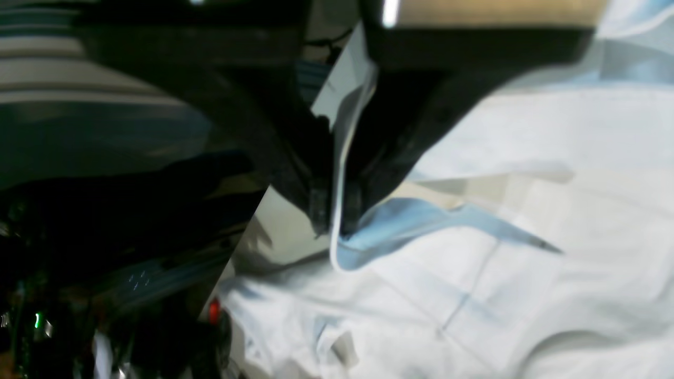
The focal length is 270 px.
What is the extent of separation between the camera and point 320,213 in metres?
0.098

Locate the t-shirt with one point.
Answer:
(526, 262)
